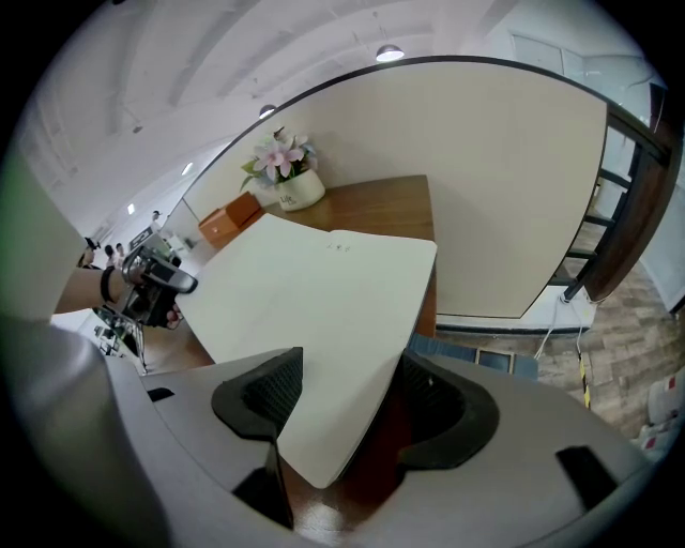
Prompt: Could you estimate how far point (448, 277) is from the camera? In cm, please. Round it. Write numbers in words.
Response: Fifty-two centimetres.

Prompt: Point (448, 277) and point (410, 165): distance? In cm, please. Round it. Write numbers in words.
Response: Forty centimetres.

Prompt: From where the camera sits, does point (353, 210) lie nearer than point (447, 282)?
Response: Yes.

Prompt: If you stretched a string from point (274, 208) straight to point (447, 282), how long would it be? In cm, please. Round it. Write numbers in words.
Response: Sixty-six centimetres.

Prompt: How much more distant from the viewpoint is point (410, 165) than point (323, 243)? In cm, please. Round it. Write numbers in words.
Response: Seventeen centimetres.

Prompt: Could you figure out which of point (284, 128) and point (274, 208) is farther away?
Response: Point (274, 208).

